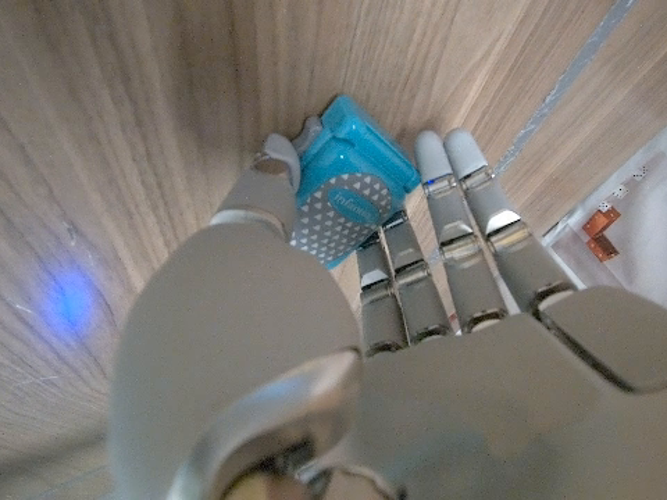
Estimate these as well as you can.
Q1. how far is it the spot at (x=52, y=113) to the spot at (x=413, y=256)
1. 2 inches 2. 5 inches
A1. 2.

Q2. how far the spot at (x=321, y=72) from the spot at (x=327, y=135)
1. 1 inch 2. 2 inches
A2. 1.

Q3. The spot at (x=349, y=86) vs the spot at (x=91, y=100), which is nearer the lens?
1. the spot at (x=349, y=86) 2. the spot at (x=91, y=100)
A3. 2.

